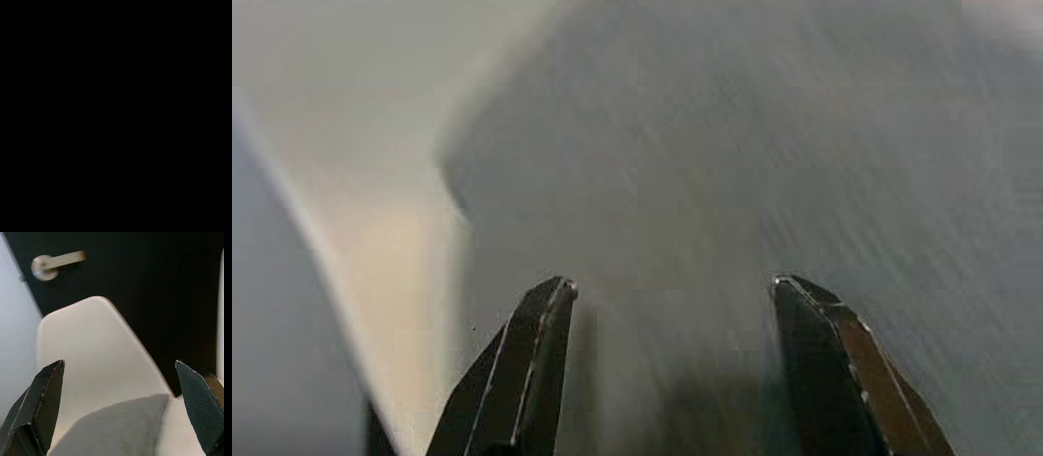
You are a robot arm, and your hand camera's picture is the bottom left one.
Input: Estimate the real-world distance between the point at [217, 408] and the door handle at pixel [51, 265]. (Unit: cm)
Output: 54.9
Input: In terms of distance to the camera, which is greater: the point at [198, 375] or the point at [116, 332]?
Output: point at [116, 332]
Input: Say the depth of the door handle at pixel [51, 265]. (Unit: cm)
Output: 51.9
Input: Out of the point at [78, 303] and the point at [29, 413], which is closer in?
Output: point at [29, 413]
Input: Does the camera see the point at [217, 408] from a shorter distance than the point at [39, 326]?
Output: Yes
Input: What is the distance between the camera and the point at [48, 318]? (Unit: cm)
Output: 51.7
